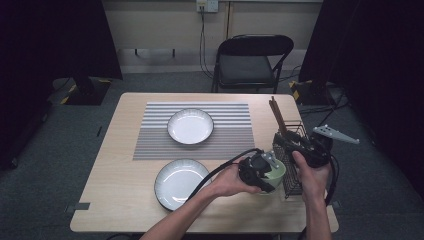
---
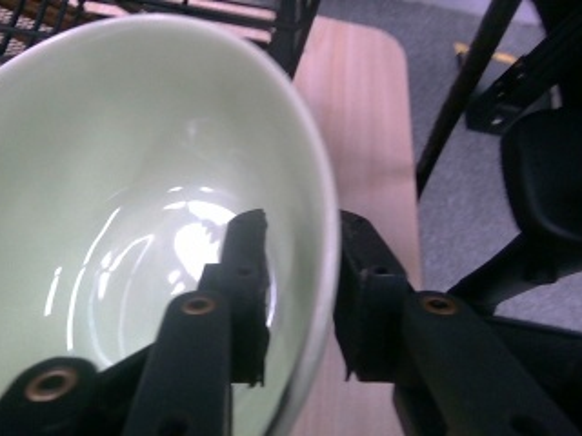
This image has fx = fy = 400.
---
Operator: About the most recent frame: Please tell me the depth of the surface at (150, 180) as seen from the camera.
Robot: The z-distance from the camera to the surface at (150, 180) is 167 millimeters.
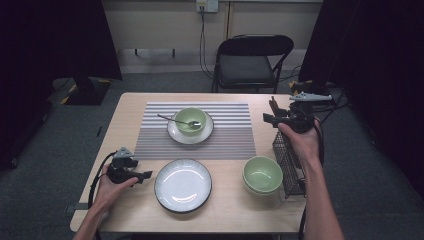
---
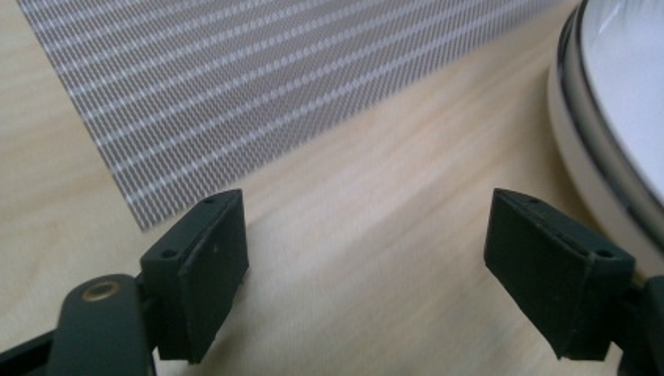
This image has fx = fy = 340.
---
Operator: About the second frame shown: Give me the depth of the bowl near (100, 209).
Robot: The bowl near (100, 209) has a depth from the camera of 163 millimeters.
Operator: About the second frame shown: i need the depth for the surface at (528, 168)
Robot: The surface at (528, 168) appears at a camera distance of 232 millimeters.
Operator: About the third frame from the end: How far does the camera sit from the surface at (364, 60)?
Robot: The distance from the camera to the surface at (364, 60) is 285 millimeters.
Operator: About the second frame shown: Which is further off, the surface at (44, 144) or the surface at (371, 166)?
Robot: Of the surface at (44, 144) and the surface at (371, 166), the one with the larger depth is the surface at (371, 166).
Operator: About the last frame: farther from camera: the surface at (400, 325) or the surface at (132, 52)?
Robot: Between the surface at (400, 325) and the surface at (132, 52), the object deeper in the scene is the surface at (132, 52).
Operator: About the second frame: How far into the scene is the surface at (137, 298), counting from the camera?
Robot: The distance between the lens and the surface at (137, 298) is 165 millimeters.
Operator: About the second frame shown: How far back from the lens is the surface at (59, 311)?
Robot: Relative to the camera, the surface at (59, 311) sits at a depth of 153 millimeters.
